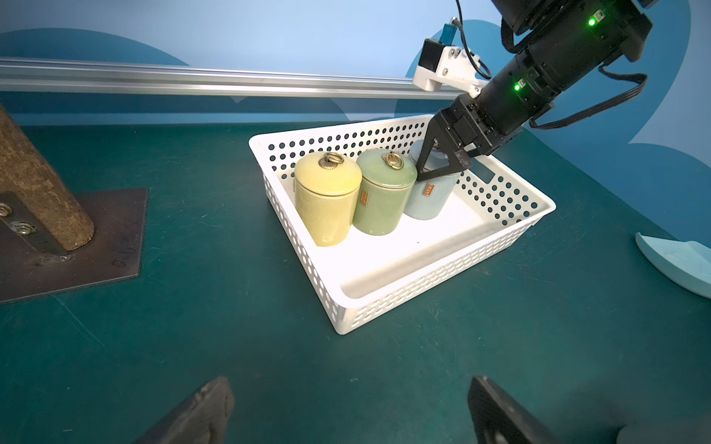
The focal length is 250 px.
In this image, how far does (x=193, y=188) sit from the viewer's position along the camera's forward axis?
0.349 meters

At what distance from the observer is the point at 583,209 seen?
18.72 inches

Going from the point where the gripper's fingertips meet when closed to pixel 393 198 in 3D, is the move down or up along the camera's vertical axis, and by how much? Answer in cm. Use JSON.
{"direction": "up", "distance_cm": 9.7}

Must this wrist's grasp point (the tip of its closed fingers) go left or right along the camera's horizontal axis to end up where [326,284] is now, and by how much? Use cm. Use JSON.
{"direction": "left", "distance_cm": 1.9}

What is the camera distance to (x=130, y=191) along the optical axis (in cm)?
32.5

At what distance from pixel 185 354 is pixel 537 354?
365 millimetres

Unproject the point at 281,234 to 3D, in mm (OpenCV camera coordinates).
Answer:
(-90, -6, 325)

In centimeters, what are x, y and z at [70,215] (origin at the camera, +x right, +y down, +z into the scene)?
(-27.6, -2.3, 24.4)

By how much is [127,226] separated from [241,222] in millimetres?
125

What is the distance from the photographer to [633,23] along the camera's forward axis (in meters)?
0.177

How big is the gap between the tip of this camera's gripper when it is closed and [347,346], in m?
0.165

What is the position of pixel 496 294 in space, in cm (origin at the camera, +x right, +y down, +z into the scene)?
(18.8, 6.6, 32.1)

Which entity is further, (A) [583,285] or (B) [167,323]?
(A) [583,285]

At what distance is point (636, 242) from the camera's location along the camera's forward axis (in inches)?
17.20

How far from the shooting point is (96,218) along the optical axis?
29.2cm

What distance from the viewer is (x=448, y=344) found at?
270mm

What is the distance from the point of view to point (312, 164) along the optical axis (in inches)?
10.84

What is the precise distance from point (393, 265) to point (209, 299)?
21.2 centimetres

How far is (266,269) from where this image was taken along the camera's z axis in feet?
0.951

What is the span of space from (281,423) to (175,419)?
0.535 feet

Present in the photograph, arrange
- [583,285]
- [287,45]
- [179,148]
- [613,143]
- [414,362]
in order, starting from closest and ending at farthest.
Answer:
[414,362] < [583,285] < [179,148] < [287,45] < [613,143]

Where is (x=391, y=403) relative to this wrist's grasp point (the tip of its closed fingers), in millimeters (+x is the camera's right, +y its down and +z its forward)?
(37, 90, 133)

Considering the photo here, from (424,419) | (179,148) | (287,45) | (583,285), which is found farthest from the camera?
(287,45)

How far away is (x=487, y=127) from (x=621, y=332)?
0.996 feet

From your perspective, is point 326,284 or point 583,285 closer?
point 326,284

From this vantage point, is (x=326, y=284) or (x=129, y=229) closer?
(x=326, y=284)
